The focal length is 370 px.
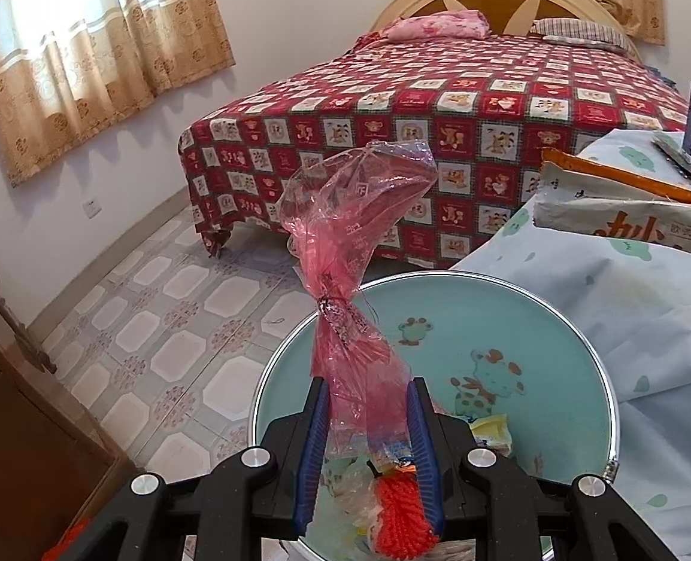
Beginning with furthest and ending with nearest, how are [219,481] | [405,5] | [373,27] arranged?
1. [373,27]
2. [405,5]
3. [219,481]

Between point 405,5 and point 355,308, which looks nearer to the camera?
point 355,308

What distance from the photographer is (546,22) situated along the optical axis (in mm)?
1543

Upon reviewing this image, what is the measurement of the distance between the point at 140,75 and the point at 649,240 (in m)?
2.152

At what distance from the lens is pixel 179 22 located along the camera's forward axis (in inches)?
64.09

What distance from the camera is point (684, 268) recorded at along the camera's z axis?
0.202m

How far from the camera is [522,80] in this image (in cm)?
69.9

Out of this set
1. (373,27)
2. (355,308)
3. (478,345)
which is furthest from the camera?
(373,27)

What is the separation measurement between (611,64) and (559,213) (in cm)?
154.9

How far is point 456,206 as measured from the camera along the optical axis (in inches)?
32.69

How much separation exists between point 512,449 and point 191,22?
2484mm

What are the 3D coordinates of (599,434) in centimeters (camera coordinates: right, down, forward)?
(14.5, 8.8, 16.2)

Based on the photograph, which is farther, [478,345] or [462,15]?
[462,15]

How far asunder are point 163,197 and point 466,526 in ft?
7.519

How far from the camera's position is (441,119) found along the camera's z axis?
70.7 centimetres

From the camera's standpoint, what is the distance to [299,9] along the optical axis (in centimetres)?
239.8

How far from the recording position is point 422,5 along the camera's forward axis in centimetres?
207.7

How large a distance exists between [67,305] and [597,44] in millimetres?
3214

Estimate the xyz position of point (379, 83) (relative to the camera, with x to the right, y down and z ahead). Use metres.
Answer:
(0.085, -0.542, 0.909)

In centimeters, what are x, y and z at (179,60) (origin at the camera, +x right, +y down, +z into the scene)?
(-98.6, -130.0, 173.3)

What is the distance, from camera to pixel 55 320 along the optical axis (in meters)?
1.479

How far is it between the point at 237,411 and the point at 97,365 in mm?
732

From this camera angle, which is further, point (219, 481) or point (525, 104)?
point (525, 104)
